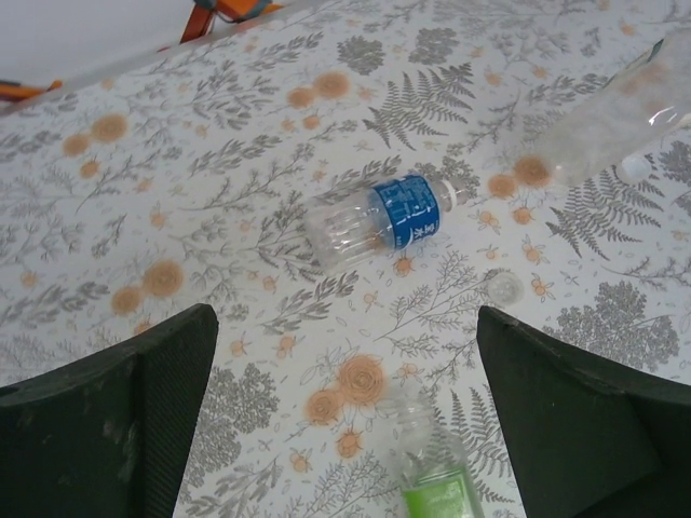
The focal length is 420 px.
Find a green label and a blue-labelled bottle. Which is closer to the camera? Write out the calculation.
Green label: at (443, 499), depth ≈ 30.8 cm
Blue-labelled bottle: at (382, 218), depth ≈ 39.5 cm
Depths: 30.8 < 39.5
Closer to the camera: green label
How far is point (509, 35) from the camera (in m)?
0.529
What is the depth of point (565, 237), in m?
0.436
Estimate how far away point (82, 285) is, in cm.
42.5
